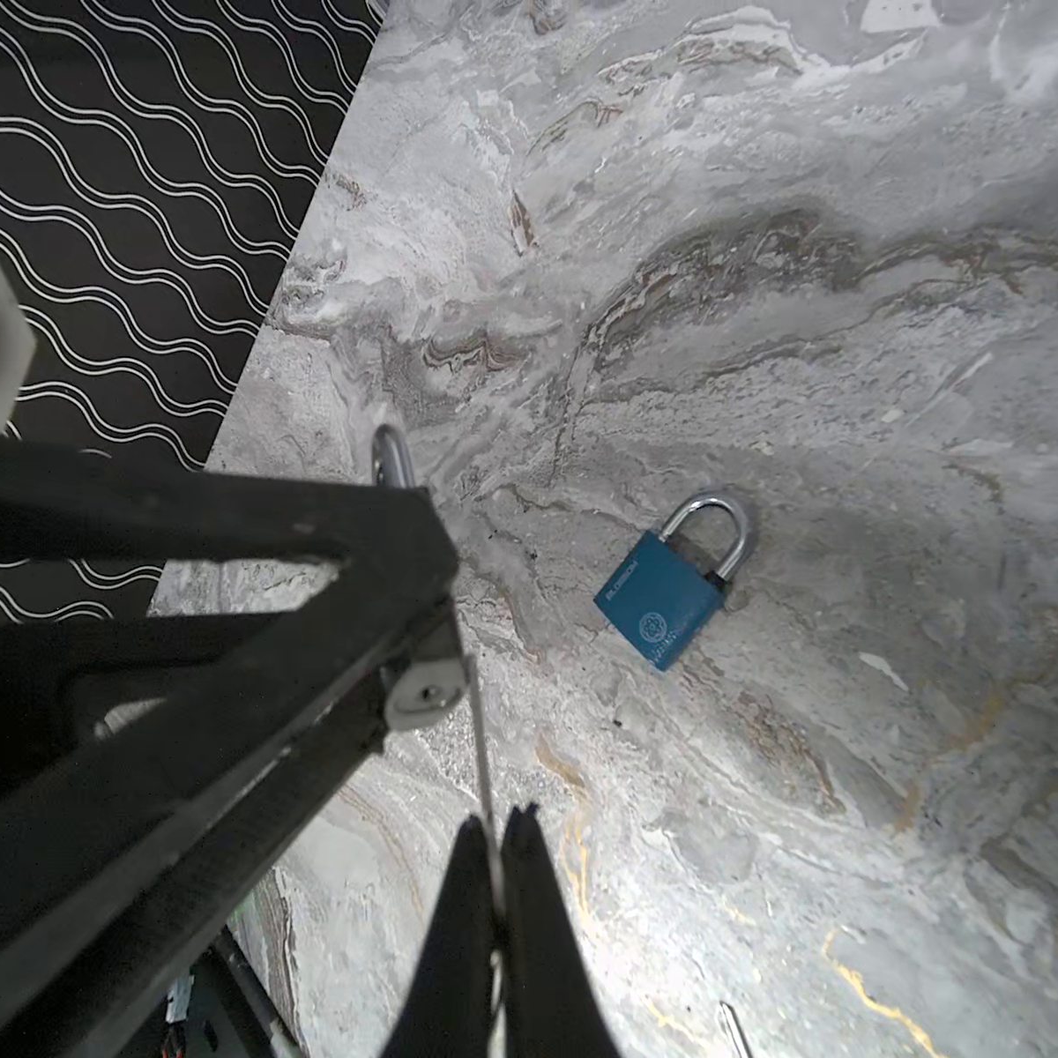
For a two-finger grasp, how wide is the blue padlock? Approx. 3.8cm.
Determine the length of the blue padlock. Approx. 6.3cm.
